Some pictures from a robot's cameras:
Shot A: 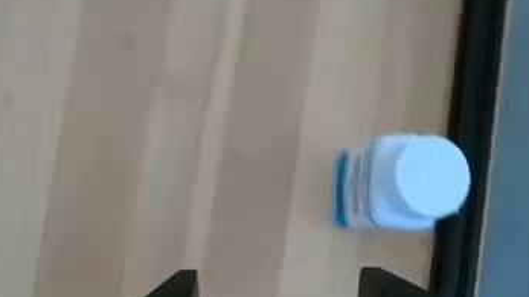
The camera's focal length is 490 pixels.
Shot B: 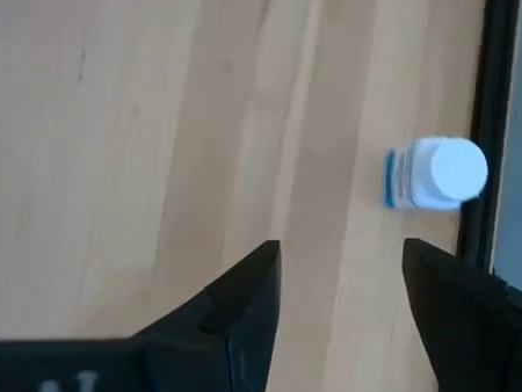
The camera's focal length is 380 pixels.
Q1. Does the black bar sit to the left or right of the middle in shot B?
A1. right

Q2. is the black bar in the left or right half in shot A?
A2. right

